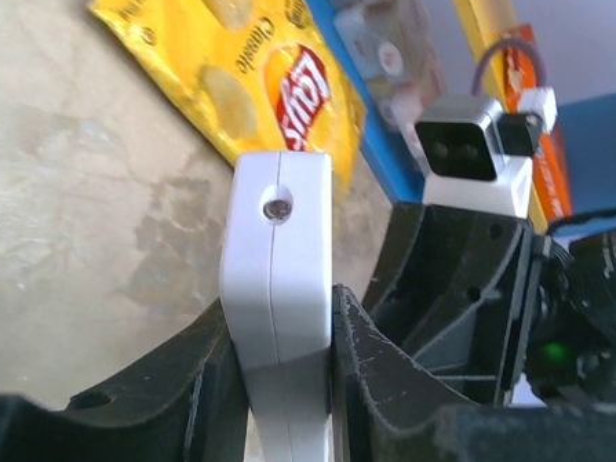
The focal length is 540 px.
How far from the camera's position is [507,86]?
0.447 m

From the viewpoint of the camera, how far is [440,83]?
55.5 cm

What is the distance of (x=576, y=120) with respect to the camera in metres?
0.622

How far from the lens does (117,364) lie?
0.256 m

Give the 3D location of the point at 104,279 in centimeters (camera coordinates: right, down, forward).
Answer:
(-9.6, 2.2, 25.5)

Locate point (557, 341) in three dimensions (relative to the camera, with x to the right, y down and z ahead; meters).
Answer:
(0.162, 0.072, 0.347)

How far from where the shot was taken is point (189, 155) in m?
0.316

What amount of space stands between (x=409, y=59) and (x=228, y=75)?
0.705 ft

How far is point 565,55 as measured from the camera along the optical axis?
2.304 feet

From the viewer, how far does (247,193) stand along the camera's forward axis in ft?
0.339

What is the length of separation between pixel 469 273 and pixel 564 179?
35.4cm

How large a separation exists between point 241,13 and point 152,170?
0.135 meters

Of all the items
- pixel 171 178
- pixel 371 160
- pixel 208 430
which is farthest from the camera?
pixel 371 160

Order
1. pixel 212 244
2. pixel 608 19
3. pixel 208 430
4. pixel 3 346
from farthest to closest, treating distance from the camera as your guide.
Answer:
pixel 608 19, pixel 212 244, pixel 3 346, pixel 208 430

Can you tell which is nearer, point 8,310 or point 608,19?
point 8,310

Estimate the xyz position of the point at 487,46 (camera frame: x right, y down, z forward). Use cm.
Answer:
(14.1, -14.5, 41.1)

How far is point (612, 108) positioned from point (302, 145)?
42.7cm

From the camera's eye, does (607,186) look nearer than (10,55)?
No

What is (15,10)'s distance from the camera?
233 millimetres

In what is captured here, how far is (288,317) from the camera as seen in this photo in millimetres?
100

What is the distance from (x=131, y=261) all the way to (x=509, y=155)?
0.653 feet

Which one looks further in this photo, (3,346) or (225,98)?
(225,98)

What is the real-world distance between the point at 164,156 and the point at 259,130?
0.071 meters
